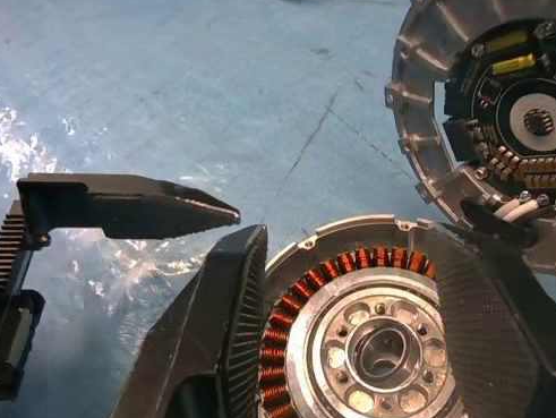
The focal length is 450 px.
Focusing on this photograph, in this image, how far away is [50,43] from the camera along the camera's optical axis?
0.348 metres

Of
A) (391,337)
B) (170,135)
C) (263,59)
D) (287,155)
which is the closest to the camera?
(391,337)

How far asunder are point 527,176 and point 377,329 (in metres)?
0.064

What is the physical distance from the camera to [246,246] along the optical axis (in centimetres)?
9.3

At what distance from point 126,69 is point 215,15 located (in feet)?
0.263

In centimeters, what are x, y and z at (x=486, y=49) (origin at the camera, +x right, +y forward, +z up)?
(5.6, 11.4, 4.3)

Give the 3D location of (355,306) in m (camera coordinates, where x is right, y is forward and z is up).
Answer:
(0.025, 0.147, -0.032)

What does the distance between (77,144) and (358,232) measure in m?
0.188

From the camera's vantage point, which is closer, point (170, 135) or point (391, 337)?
point (391, 337)

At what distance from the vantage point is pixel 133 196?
157mm

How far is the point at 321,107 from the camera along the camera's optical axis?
0.819 ft

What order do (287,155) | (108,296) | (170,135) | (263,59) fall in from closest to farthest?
(108,296) < (287,155) < (170,135) < (263,59)

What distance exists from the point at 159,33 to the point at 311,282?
0.830ft

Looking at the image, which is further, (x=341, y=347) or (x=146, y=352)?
(x=341, y=347)

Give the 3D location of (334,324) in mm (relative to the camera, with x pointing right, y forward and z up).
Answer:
(18, 145, -37)

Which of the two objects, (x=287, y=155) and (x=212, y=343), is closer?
(x=212, y=343)

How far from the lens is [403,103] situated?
141 millimetres

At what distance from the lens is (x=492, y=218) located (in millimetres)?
132

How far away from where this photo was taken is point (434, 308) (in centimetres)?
14.1

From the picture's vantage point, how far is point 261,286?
0.332ft

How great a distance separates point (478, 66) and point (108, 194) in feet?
0.410

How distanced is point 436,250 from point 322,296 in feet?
0.174

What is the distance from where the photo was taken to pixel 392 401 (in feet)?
0.420
